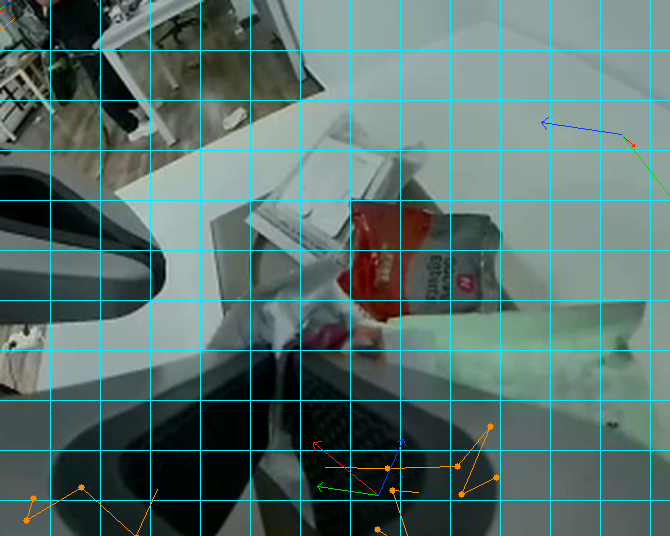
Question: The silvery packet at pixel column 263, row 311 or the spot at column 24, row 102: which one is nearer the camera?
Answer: The silvery packet at pixel column 263, row 311.

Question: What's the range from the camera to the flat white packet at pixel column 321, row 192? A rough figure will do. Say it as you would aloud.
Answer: Seventeen centimetres.

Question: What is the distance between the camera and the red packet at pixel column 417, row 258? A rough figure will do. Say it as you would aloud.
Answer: Fourteen centimetres.

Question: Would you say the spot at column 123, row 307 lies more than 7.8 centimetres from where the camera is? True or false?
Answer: True.

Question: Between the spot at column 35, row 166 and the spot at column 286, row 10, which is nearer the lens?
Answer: The spot at column 35, row 166.

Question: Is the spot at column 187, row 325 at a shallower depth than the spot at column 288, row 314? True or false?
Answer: False.

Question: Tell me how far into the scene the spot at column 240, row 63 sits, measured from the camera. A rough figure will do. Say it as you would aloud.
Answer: Two hundred twenty-four centimetres.

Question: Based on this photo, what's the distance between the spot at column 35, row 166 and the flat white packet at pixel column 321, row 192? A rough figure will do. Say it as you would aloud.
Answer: Fourteen centimetres.

